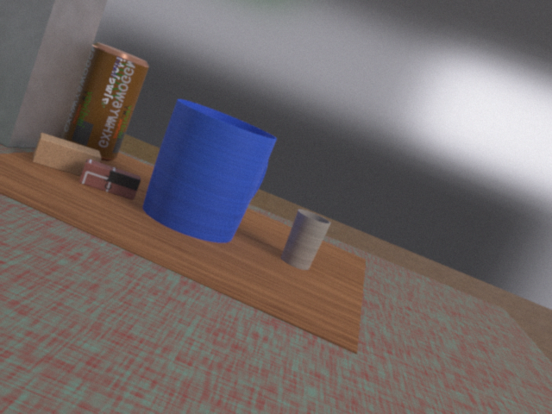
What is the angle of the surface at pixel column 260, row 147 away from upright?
0°
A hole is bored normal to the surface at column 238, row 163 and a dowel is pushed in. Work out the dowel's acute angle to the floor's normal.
89°
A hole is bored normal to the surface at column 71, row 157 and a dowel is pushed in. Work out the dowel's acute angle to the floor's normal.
90°
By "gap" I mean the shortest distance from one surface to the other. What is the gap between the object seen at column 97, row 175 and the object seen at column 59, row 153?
0.008 m
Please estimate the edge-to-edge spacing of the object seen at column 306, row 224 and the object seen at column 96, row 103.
0.241 m
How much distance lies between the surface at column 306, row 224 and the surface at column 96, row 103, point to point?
0.279 m
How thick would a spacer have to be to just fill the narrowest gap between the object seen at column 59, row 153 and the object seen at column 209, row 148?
0.056 m
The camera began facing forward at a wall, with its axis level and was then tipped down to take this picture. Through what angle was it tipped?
10°
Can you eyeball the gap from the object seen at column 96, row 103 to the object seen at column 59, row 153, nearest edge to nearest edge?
0.067 m
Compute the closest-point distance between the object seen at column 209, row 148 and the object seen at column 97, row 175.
0.009 m
